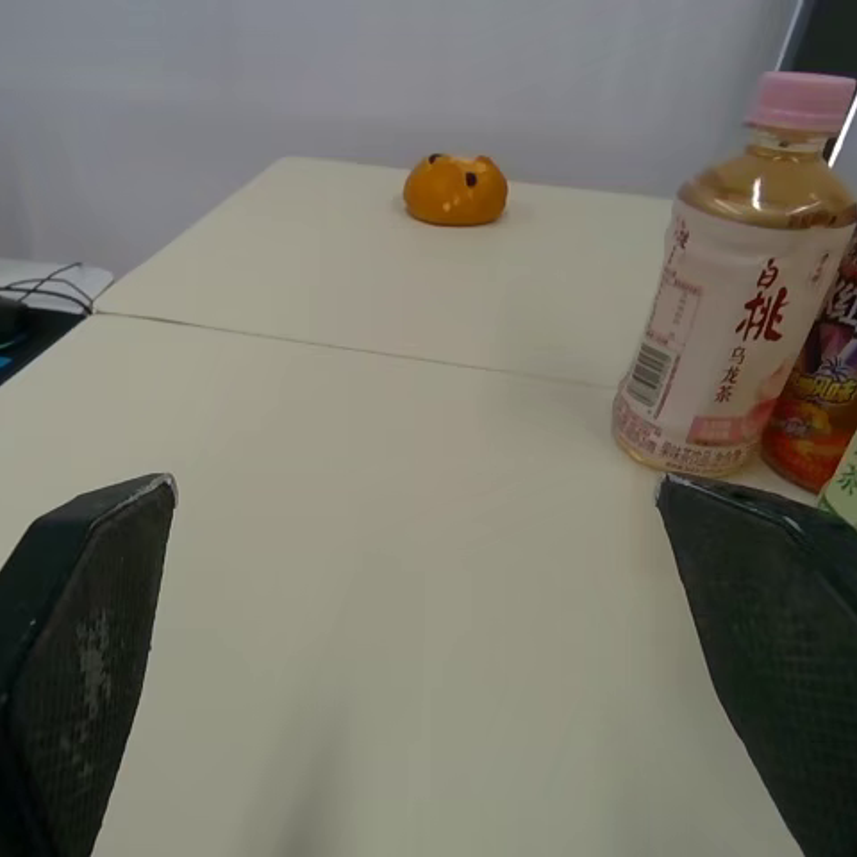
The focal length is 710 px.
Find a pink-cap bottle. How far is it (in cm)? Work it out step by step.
Position in the image: (732, 297)
Opposite edges: (664, 469), (819, 76)
Span in the image = sqrt((819 - 664)^2 + (469 - 76)^2) = 422 px
Physical span: about 15.2 cm
Distance from the camera = focal length * physical span / span in the image = 710 * 15.2 / 422 = 25.6 cm
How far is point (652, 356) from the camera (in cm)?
28.7
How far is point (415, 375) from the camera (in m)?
0.362
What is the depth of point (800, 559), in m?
0.071
